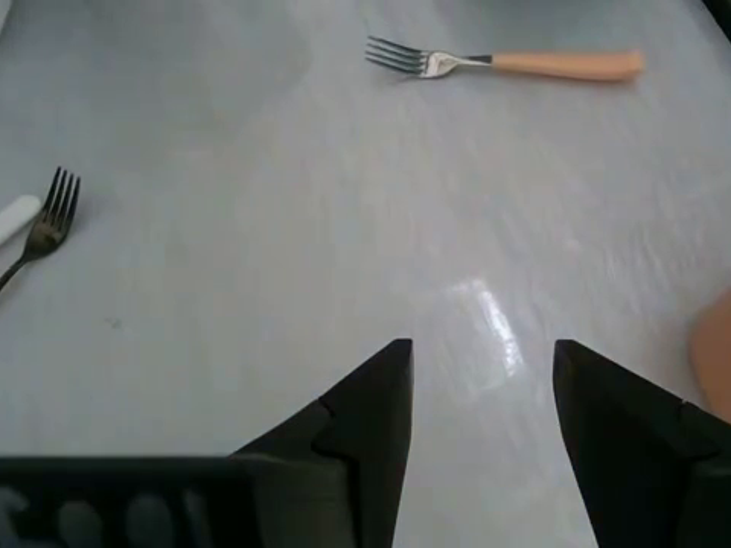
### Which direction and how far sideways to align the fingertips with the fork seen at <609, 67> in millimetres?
right: 119 millimetres

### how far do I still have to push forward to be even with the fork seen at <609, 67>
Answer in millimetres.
299 millimetres

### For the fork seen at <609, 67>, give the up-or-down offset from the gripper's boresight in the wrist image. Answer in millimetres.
up: 76 millimetres

